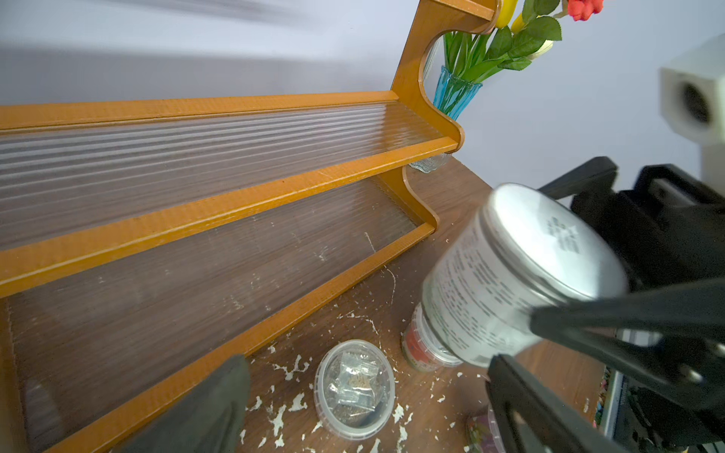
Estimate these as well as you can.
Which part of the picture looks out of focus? The gripper parts nearest the camera
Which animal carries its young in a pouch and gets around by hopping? A kangaroo carries its young in a pouch and hops around.
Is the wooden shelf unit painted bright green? No, its frame is an orange-brown wood colour.
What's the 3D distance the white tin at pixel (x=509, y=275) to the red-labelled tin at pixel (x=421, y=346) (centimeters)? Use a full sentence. Taking depth into account, the white tin at pixel (x=509, y=275) and the red-labelled tin at pixel (x=421, y=346) are 16.3 centimetres apart.
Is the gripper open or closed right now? It is partly open, with its black fingers spread around a white can.
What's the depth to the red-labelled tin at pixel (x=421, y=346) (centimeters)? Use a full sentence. The range from the camera to the red-labelled tin at pixel (x=421, y=346) is 26.5 centimetres.
